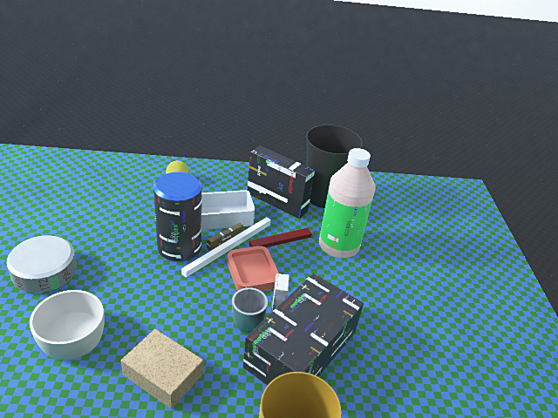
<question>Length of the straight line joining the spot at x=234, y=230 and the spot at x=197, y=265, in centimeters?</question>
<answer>9cm</answer>
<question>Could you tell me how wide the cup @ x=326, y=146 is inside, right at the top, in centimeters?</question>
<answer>9cm</answer>
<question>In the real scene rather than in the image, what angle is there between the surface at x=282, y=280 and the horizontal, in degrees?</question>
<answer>0 degrees</answer>
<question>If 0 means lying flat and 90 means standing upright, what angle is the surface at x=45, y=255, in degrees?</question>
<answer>0 degrees</answer>
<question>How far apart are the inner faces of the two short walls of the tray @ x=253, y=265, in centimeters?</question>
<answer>6cm</answer>
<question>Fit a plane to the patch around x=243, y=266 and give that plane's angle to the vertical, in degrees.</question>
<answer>90 degrees</answer>
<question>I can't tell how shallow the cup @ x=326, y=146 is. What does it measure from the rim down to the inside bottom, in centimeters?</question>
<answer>12cm</answer>
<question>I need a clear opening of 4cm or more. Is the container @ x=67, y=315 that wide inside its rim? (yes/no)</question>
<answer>yes</answer>
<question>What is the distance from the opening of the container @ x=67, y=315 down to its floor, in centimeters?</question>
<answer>3cm</answer>
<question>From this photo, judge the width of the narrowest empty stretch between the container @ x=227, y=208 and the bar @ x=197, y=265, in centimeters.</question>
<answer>1cm</answer>
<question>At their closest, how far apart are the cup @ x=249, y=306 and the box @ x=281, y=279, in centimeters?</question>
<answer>1cm</answer>
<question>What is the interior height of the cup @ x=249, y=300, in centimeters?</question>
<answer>4cm</answer>
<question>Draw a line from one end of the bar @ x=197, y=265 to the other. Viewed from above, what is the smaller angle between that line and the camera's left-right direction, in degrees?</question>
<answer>48 degrees</answer>
